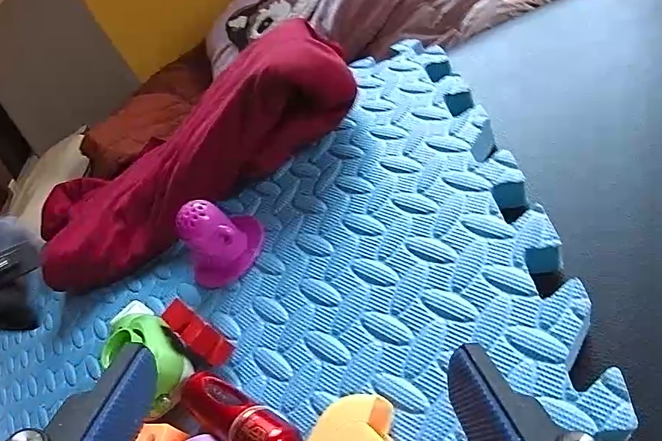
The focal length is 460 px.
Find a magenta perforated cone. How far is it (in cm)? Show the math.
Position in the image: (218, 248)
Opposite edges: (178, 235), (254, 260)
Size in the image = √((254 − 178)² + (260 − 235)²) = 80 px
True size ≈ 5.1 cm
Distance from the camera = focal length × true size ÷ size in the image = 460 × 5.1 ÷ 80 = 29.3 cm
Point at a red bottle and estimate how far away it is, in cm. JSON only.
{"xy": [243, 422], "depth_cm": 18.7}
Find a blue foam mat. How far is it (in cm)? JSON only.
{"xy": [386, 224], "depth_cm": 25.3}
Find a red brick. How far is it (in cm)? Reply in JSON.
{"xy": [197, 335], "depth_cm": 23.0}
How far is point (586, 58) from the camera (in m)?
0.253
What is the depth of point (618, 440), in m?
0.126
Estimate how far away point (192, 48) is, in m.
0.864
